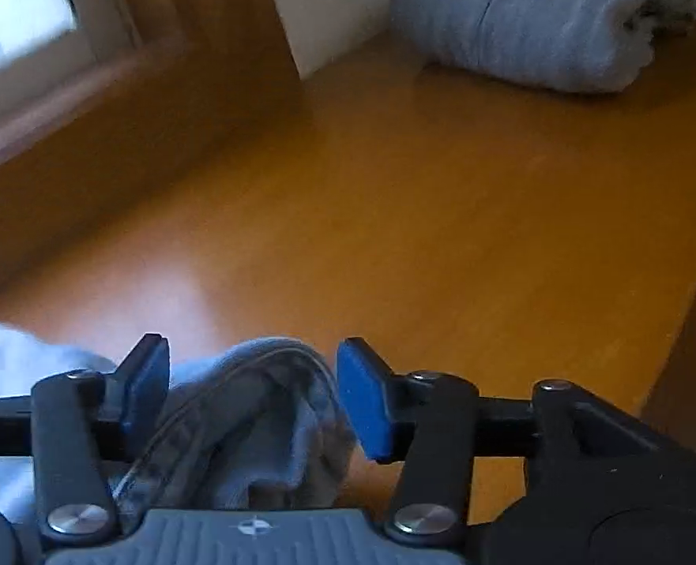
(1) In this image, is the point at column 608, row 295 over 40 centimetres away from the camera? Yes or no?
Solution: No
(2) In this image, is the point at column 230, row 134 over 90 centimetres away from the camera? Yes or no?
Solution: No
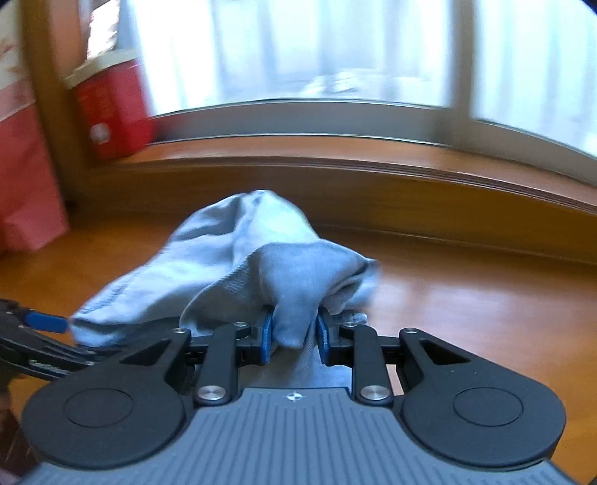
(3) In this image, is the point at column 242, row 409 over 3 centimetres away from the camera? Yes or no?
Solution: Yes
(4) In this image, is the point at column 240, row 337 over 12 centimetres away from the camera? Yes or no?
Solution: No
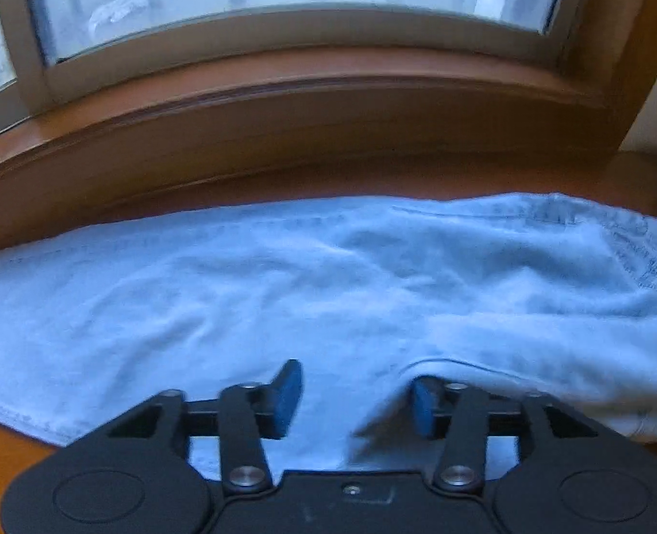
(5) In this image, is the point at column 528, row 198 over 40 centimetres away from the camera? Yes or no?
Solution: No
(6) In this image, is the point at column 477, row 238 over 10 centimetres away from the camera? Yes or no?
Solution: Yes
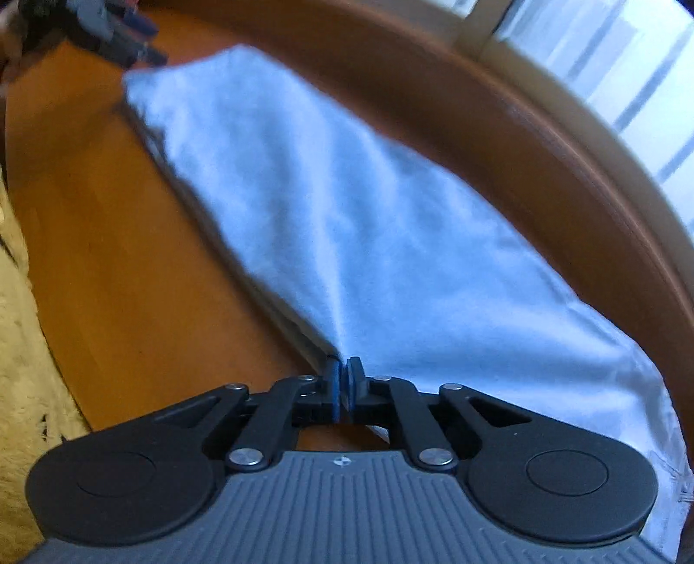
(7) In this image, is the point at column 536, row 433 over 20 centimetres away from the camera? Yes or no?
Solution: No
(8) In this image, is the point at column 160, row 479 over 9 centimetres away from the camera? Yes or no?
Solution: No
